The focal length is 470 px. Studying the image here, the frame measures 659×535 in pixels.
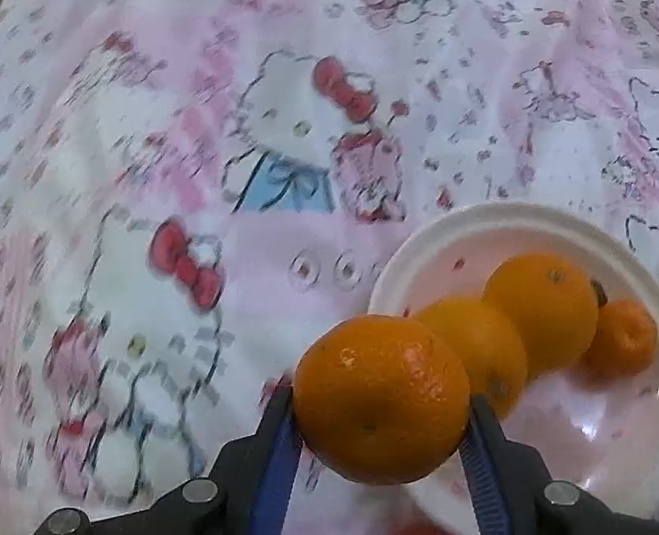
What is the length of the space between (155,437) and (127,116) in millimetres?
175

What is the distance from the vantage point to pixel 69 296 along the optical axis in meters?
0.206

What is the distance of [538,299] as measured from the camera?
203 mm

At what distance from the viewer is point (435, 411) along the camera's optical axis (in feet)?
0.312

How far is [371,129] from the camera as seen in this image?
0.280 metres

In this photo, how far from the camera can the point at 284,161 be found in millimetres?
261

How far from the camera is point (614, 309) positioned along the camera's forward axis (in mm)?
225

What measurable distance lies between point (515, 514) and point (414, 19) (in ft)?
1.167

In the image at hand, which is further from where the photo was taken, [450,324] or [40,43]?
[40,43]

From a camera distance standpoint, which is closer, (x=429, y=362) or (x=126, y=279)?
(x=429, y=362)

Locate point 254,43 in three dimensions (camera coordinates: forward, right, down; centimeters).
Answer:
(30.6, -5.6, -15.9)

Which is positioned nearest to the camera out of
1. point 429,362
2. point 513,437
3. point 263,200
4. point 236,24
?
point 429,362

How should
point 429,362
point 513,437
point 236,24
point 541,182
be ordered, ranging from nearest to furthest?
point 429,362 < point 513,437 < point 541,182 < point 236,24

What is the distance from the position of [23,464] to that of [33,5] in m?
0.295

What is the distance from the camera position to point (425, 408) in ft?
0.311

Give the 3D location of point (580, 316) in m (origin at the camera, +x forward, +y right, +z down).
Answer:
(0.203, 0.121, 0.023)

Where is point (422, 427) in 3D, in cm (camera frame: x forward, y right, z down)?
(9.4, 1.9, 3.4)

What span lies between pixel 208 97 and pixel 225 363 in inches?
6.46

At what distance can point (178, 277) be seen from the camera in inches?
8.42

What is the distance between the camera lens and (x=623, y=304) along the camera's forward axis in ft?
0.739

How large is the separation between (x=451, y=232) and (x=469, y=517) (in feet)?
0.483

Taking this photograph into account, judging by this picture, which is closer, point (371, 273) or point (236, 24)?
point (371, 273)

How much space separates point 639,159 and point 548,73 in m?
0.099
